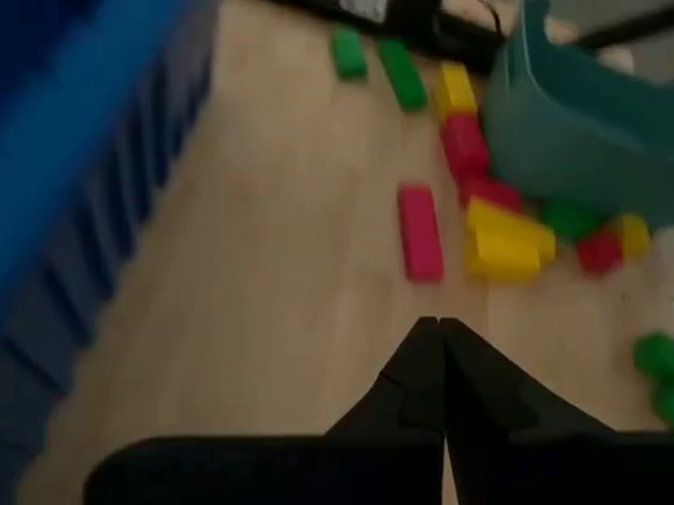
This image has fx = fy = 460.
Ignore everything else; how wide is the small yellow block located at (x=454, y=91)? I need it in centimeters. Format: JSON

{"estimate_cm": 4.0}

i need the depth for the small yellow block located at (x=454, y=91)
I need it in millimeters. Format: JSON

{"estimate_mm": 476}

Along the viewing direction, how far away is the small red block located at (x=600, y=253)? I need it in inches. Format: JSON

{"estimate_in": 17.5}

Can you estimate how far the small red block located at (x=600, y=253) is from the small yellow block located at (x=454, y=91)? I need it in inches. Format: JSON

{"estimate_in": 8.7}

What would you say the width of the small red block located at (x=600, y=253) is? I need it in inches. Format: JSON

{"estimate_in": 1.6}

